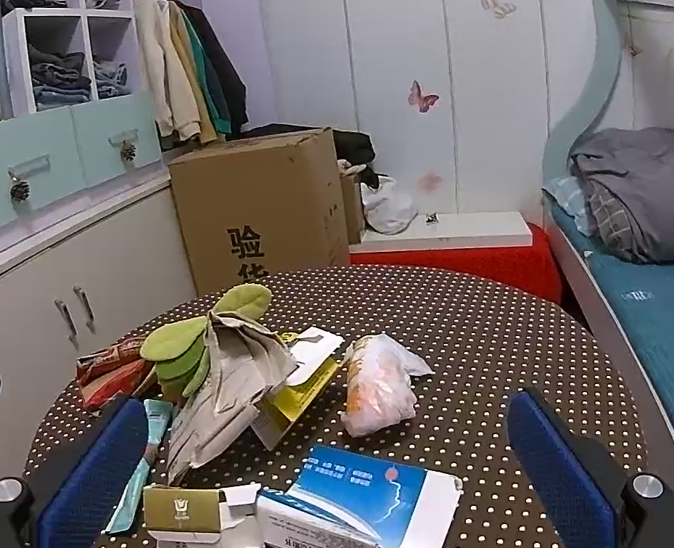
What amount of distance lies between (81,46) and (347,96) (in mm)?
1082

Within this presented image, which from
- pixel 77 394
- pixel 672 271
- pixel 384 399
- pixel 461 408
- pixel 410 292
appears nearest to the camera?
pixel 384 399

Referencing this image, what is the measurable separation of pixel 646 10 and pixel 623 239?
43.73 inches

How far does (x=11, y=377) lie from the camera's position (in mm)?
746

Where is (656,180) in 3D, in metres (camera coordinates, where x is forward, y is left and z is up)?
(1.085, -0.964, 0.279)

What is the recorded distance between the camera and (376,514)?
24.9cm

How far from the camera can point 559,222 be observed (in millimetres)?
1537

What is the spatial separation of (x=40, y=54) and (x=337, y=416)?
1.182 m

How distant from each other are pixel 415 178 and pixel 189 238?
0.982 meters

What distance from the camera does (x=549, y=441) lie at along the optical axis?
88 millimetres

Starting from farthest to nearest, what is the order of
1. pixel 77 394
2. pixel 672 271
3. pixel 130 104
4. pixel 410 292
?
pixel 130 104
pixel 672 271
pixel 410 292
pixel 77 394

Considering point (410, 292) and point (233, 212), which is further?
point (233, 212)

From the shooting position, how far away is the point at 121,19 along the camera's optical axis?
1.194 metres

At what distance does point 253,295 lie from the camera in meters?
0.370

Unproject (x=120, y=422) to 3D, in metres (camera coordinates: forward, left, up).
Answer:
(0.090, 0.049, -0.034)

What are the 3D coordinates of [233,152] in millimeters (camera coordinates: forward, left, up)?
(1225, 292, 347)

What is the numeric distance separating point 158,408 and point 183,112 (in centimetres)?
125.9

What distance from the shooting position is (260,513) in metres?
0.239

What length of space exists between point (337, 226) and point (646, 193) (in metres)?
0.987

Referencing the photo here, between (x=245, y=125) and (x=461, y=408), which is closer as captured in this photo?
(x=461, y=408)

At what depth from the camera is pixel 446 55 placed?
162.2 centimetres

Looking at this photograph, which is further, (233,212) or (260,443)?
(233,212)

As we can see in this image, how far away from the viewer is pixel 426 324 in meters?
0.479
